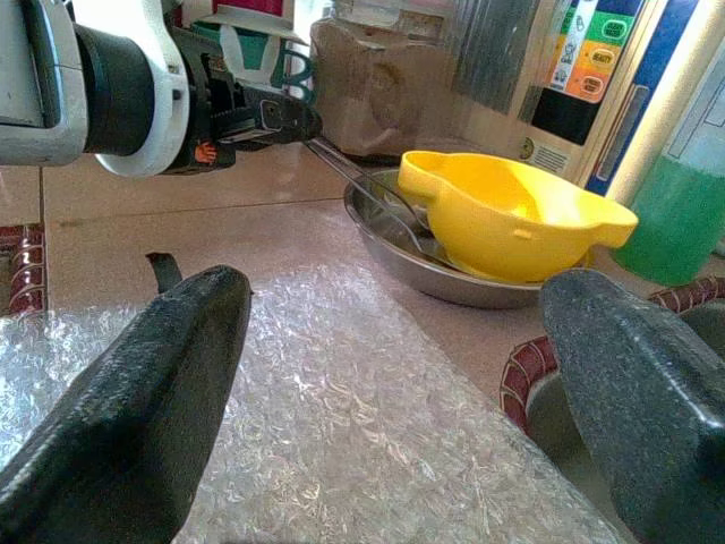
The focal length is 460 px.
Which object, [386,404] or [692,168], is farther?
[692,168]

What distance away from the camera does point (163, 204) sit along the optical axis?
12.08 inches

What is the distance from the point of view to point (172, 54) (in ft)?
0.61

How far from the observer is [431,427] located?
162 mm

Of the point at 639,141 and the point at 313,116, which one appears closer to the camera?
the point at 313,116

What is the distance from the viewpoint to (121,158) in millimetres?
202

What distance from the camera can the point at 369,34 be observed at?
14.67 inches

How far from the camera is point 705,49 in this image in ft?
0.94

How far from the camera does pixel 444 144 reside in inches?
16.76

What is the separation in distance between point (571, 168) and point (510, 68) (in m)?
0.10

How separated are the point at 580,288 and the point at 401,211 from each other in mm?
230

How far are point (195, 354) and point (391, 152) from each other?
37.7 centimetres

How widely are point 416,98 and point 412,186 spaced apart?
0.557 feet

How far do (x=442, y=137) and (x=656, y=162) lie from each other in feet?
0.58

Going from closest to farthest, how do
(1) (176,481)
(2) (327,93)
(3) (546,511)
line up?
(1) (176,481), (3) (546,511), (2) (327,93)

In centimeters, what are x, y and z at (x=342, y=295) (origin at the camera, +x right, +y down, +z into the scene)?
(-0.9, 1.4, 22.5)

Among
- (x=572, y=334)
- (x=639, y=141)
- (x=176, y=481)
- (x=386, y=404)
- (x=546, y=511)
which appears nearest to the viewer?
(x=176, y=481)

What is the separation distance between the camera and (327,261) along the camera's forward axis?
10.79 inches

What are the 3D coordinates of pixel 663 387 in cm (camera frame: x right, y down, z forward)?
(4.2, 1.7, 6.3)

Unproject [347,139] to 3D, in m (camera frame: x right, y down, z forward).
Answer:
(-0.012, -0.114, 0.413)

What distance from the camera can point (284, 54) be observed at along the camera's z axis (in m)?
0.39

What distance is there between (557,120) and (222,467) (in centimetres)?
36.2

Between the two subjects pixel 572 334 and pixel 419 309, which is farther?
pixel 419 309
